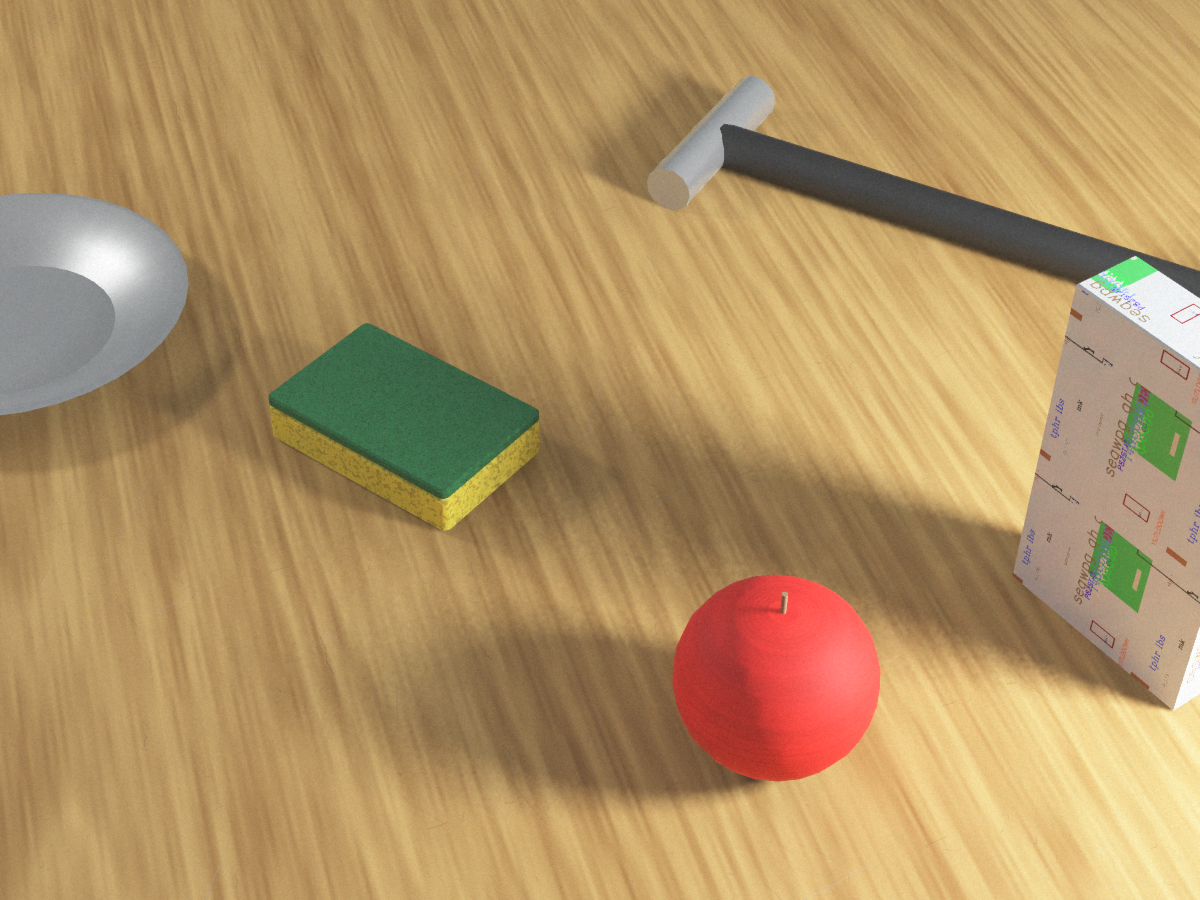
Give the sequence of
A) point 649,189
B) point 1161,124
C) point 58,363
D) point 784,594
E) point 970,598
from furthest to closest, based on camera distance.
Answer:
point 1161,124
point 649,189
point 58,363
point 970,598
point 784,594

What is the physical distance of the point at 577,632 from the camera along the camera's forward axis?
2.891ft

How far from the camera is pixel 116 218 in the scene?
1069mm

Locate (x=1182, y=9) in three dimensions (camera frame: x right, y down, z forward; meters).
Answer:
(0.376, -0.284, 1.286)

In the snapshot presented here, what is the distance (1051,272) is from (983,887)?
15.81 inches

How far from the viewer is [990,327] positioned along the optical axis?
1.043 m

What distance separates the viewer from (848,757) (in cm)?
83.1

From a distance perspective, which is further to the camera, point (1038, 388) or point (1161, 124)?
point (1161, 124)

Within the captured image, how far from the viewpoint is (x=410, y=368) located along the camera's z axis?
97.1cm

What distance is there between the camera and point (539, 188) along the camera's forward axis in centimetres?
113.1

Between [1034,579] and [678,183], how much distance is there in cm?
32.8

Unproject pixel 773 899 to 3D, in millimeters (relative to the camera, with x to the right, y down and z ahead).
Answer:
(68, 176, 779)

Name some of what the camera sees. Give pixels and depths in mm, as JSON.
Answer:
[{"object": "hammer", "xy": [877, 193], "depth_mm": 1096}]

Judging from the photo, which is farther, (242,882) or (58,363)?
(58,363)

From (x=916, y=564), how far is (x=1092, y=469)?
0.111 metres

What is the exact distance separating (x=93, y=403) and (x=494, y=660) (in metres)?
0.265

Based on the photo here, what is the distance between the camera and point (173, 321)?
1.001 meters

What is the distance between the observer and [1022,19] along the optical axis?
1275 millimetres
